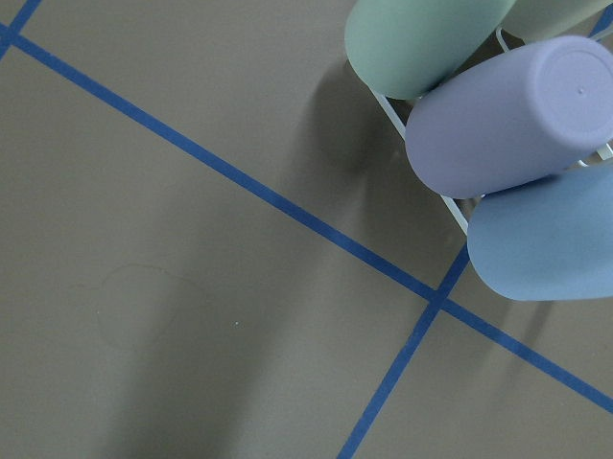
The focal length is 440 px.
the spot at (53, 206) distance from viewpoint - 34.4cm
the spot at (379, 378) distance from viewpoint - 34.4cm
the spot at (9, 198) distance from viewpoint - 34.4cm
